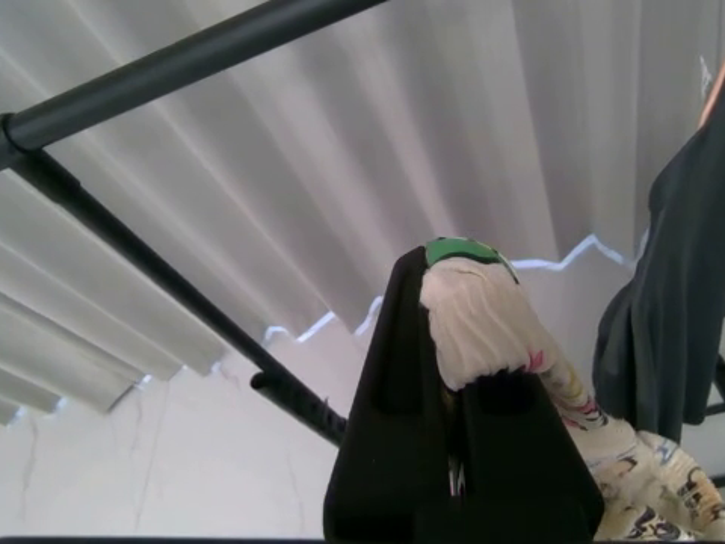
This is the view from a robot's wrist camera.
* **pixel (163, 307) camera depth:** 144.9 centimetres
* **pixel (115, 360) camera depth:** 163.8 centimetres
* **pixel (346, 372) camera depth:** 148.6 centimetres
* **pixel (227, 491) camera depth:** 140.1 centimetres
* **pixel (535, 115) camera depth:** 103.0 centimetres
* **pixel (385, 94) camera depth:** 98.4 centimetres
